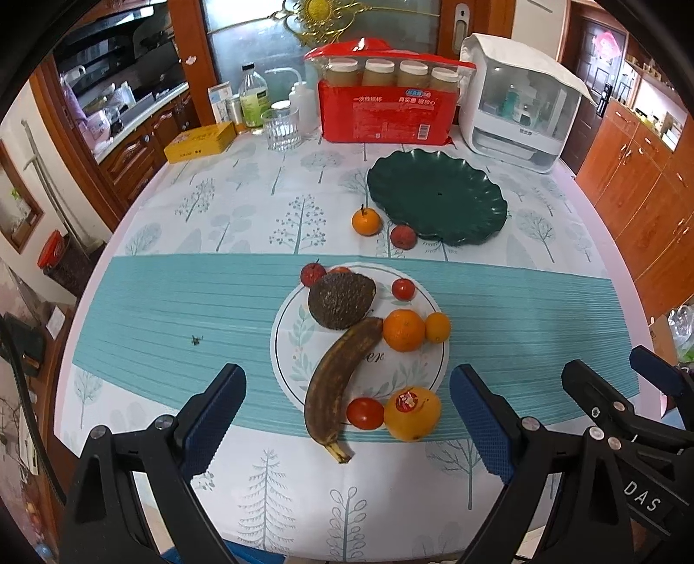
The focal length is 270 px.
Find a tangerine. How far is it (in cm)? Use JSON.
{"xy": [365, 221], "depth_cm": 35.3}
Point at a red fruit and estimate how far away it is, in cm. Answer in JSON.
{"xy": [404, 237], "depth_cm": 34.1}
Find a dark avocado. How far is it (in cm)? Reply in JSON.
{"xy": [338, 302], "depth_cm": 26.5}
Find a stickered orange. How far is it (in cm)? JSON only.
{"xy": [412, 412], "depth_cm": 20.8}
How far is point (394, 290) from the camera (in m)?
0.312
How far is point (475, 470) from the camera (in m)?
0.214
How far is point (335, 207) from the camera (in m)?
0.410
